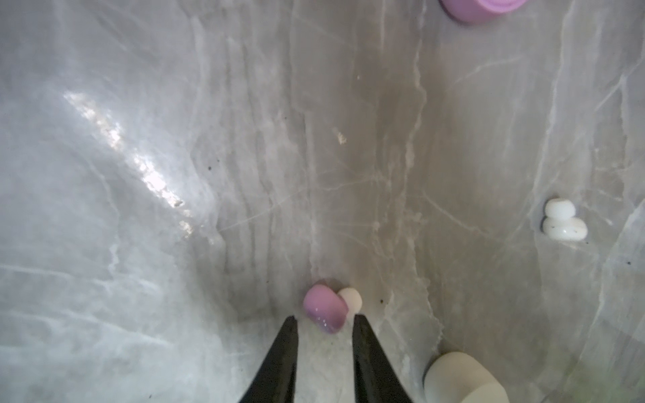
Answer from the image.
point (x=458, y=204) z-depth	11.8 cm
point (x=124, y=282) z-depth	8.4 cm
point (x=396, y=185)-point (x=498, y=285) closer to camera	point (x=396, y=185)
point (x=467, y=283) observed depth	13.3 cm
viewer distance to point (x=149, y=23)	6.9 cm
